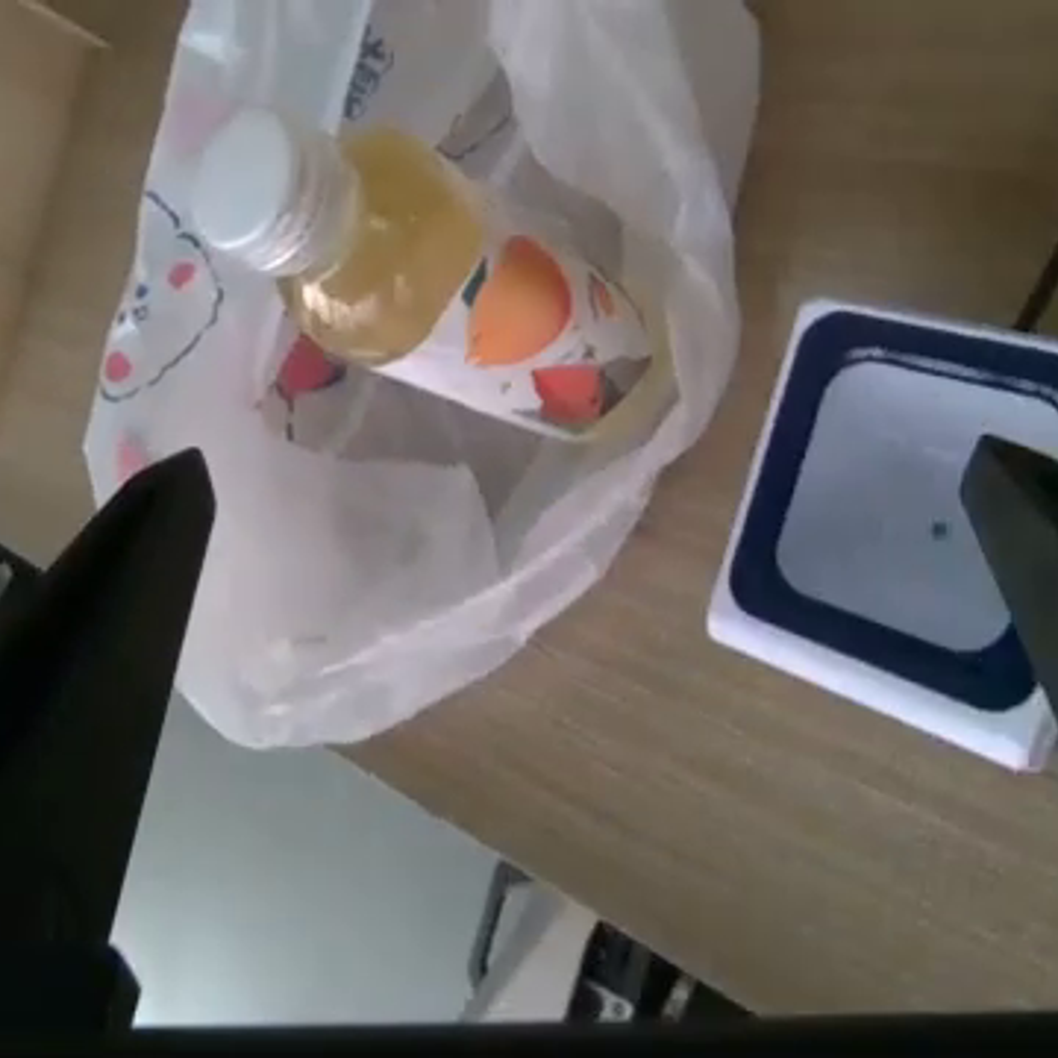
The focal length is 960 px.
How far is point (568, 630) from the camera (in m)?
0.366
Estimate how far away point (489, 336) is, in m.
0.281
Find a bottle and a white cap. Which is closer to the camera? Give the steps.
Bottle: at (442, 292), depth: about 25.8 cm
White cap: at (271, 186), depth: about 22.7 cm
Comparison: 22.7 < 25.8
Closer: white cap
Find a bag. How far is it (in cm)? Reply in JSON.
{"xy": [415, 530], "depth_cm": 40.3}
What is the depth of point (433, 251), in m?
0.251
